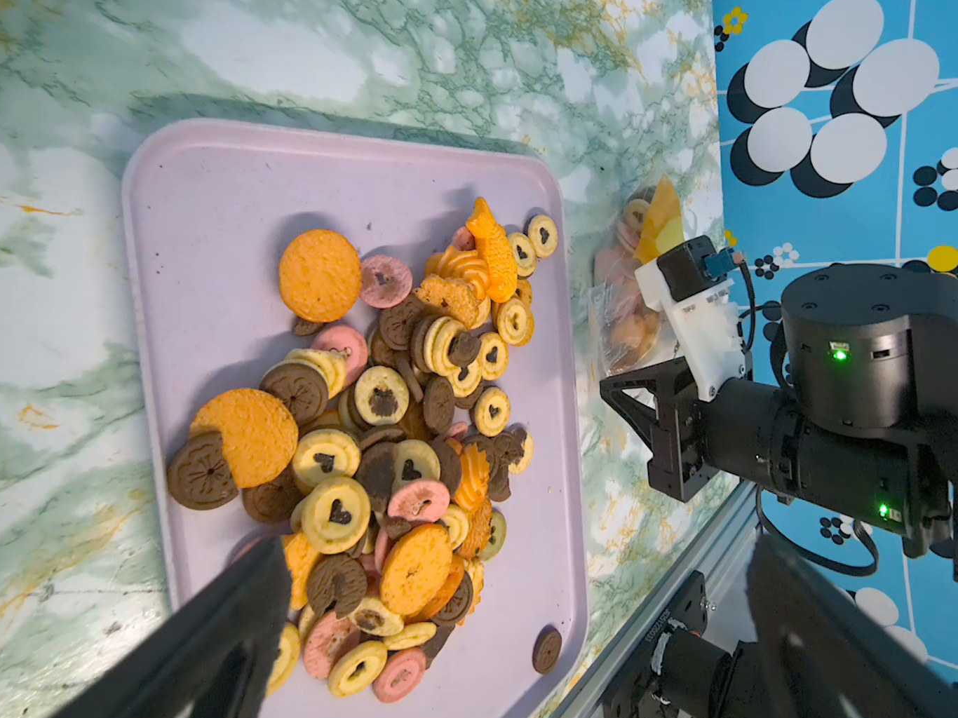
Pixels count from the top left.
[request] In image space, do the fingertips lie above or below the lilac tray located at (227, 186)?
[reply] Below.
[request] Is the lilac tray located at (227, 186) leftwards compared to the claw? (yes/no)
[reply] yes
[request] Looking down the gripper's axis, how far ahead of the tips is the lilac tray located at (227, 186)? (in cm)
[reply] About 15.4 cm.
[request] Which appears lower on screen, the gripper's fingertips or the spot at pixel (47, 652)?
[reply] The spot at pixel (47, 652).
